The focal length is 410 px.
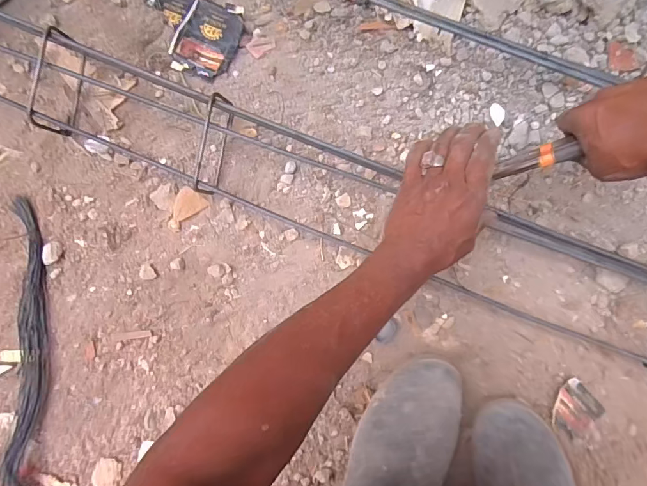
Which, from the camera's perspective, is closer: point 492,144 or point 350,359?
point 350,359

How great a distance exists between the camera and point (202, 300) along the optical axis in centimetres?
54.1

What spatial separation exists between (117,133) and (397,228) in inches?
15.95

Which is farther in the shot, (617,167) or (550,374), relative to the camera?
(550,374)

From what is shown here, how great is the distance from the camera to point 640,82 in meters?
0.351

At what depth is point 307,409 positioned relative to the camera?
0.276 m

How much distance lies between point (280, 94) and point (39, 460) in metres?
0.556

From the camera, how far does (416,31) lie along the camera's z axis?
559mm

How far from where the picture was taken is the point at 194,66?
56.2cm

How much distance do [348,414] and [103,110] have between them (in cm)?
50.6

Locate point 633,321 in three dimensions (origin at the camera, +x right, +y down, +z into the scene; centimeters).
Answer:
(40.2, 10.3, 50.8)

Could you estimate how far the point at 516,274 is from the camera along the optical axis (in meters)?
0.524

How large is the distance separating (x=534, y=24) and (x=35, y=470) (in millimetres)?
860

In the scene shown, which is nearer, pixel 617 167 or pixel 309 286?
pixel 617 167

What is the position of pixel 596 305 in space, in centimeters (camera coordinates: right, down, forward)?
(35.4, 8.2, 51.3)

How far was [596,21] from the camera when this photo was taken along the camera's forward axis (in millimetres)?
534

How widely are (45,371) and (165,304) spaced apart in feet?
0.546

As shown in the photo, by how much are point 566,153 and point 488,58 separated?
22.9cm

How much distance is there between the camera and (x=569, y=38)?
55.3 centimetres

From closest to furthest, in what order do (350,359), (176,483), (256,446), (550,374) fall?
1. (176,483)
2. (256,446)
3. (350,359)
4. (550,374)

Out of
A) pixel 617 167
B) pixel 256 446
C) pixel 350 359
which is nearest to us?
pixel 256 446

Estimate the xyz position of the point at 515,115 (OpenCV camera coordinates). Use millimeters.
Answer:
(265, -175, 554)

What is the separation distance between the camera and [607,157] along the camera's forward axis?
1.161 feet
